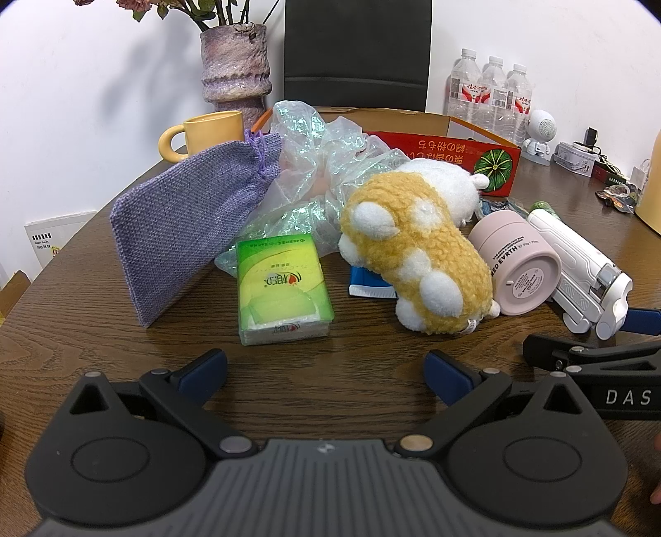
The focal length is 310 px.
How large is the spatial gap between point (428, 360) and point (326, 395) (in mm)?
51

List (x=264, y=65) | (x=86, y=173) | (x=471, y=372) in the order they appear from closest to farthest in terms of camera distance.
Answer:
(x=471, y=372)
(x=264, y=65)
(x=86, y=173)

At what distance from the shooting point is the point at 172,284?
16.8cm

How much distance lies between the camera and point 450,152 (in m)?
0.307

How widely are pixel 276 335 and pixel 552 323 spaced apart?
185 millimetres

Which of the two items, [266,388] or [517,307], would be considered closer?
[266,388]

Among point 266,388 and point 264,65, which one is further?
point 264,65

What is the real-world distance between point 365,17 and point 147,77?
0.483 metres

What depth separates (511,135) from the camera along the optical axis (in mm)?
562

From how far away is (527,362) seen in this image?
142 millimetres

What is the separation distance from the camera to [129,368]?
0.146m

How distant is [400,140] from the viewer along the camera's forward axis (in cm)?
29.7

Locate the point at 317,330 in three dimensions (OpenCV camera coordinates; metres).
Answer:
(-0.005, 0.028, 0.163)

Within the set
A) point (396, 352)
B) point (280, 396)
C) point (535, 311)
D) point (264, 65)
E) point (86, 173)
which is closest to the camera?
point (280, 396)

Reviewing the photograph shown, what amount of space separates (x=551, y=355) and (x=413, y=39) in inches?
20.38

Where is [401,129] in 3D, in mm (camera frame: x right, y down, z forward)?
(129, -263, 489)

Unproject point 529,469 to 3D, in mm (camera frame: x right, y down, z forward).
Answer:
(39, 38, 42)

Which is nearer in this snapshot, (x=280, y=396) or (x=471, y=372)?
(x=471, y=372)

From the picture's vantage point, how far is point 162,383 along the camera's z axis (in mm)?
84

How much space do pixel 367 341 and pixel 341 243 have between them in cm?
5.7

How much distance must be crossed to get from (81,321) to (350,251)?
0.649ft

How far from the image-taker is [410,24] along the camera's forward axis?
1.229 feet

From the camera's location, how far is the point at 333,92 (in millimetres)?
460
